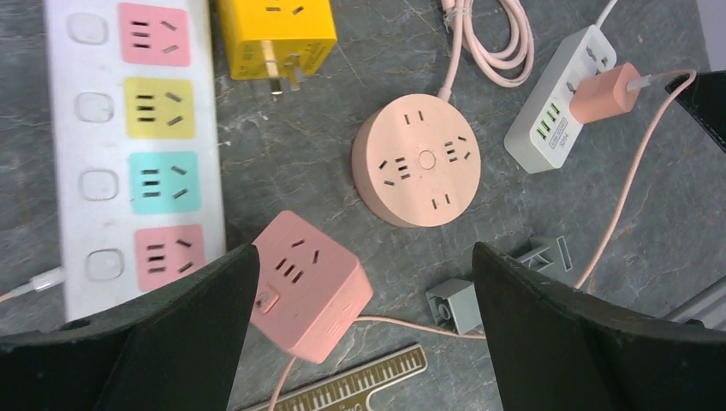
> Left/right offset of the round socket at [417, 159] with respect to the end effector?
The left/right gap between the gripper fingers and the round socket at [417, 159] measures 38 millimetres to the right.
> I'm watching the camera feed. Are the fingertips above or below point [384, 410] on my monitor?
The fingertips appear above point [384, 410] in the photo.
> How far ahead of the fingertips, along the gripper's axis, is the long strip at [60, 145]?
The forward offset of the long strip at [60, 145] from the gripper's fingertips along the gripper's axis is 64 millimetres.
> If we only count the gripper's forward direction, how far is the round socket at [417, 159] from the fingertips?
The fingertips would come level with the round socket at [417, 159] after a forward move of 119 millimetres.
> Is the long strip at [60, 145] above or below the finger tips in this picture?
In the picture, the long strip at [60, 145] is above the finger tips.
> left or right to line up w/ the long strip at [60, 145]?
Aligning the TCP with the long strip at [60, 145] requires a shift to the left.
